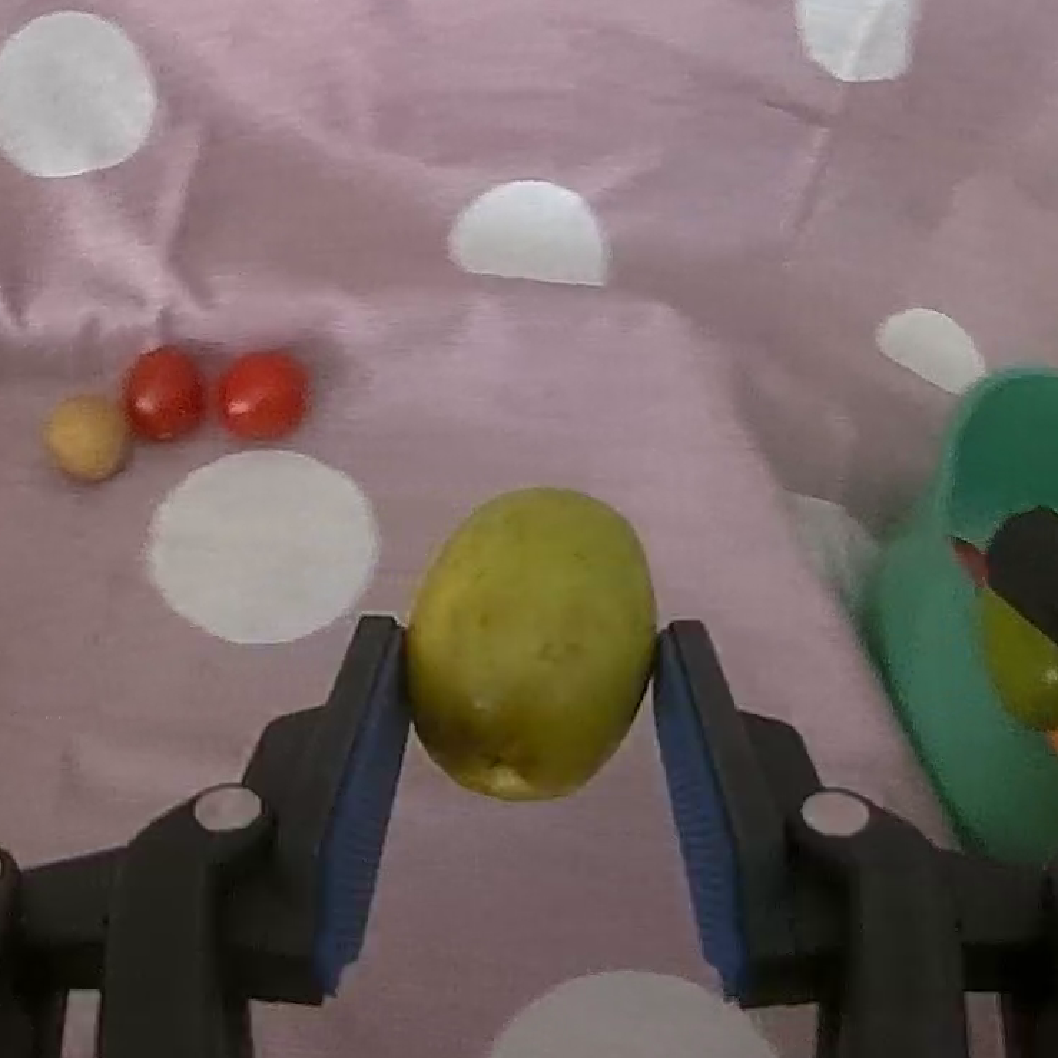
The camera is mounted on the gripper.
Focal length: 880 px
Would a person carrying the green bowl seen at (1037, 441) over to the red tomato seen at (265, 390) have to move it toward the right or the left side of the photo?
a. left b. right
Answer: a. left
From the camera's view, to reach the yellow-green fruit seen at (536, 623), which way must the green bowl seen at (1037, 441) travel horizontally?
a. left b. right
Answer: a. left
which direction in depth does the yellow-green fruit seen at (536, 623) travel to get to the red tomato seen at (265, 390): farther from the camera or closer to it?
a. closer b. farther
Answer: b. farther
Looking at the green bowl seen at (1037, 441), would the yellow-green fruit seen at (536, 623) have to come closer to the camera or go farther from it to end up there?
a. closer b. farther
Answer: b. farther
